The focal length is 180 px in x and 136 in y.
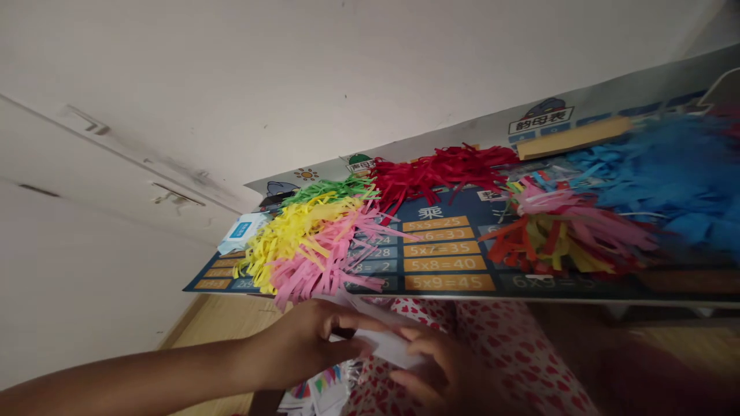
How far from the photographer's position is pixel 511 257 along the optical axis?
295 millimetres

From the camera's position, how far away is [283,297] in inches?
15.21

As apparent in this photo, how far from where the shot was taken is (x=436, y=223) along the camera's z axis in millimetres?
402

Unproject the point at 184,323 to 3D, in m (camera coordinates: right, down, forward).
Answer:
(-1.508, 1.219, 1.442)

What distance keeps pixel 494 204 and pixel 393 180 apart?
0.253 meters

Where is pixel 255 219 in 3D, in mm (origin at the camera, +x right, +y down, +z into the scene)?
(-410, 51, 625)

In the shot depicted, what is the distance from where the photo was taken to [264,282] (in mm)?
429

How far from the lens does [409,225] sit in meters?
0.422

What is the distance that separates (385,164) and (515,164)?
0.344m

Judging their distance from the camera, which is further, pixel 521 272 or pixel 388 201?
pixel 388 201

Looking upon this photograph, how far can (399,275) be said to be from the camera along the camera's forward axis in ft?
1.119

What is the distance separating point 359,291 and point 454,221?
0.263m

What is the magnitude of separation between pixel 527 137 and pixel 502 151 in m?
0.078

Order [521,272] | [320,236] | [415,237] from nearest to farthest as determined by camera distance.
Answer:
[521,272] → [415,237] → [320,236]

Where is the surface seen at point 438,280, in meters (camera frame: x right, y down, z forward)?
(0.109, 0.165, 0.311)

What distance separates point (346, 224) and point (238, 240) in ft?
1.219

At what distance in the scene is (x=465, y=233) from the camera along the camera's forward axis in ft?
1.181

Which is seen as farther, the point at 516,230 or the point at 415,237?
the point at 415,237

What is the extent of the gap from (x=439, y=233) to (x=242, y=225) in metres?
0.625

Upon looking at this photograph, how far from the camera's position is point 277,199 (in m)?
0.845

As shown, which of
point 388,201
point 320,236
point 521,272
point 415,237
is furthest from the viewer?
point 388,201

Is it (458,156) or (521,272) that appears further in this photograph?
(458,156)

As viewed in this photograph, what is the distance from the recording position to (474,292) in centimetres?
27.9
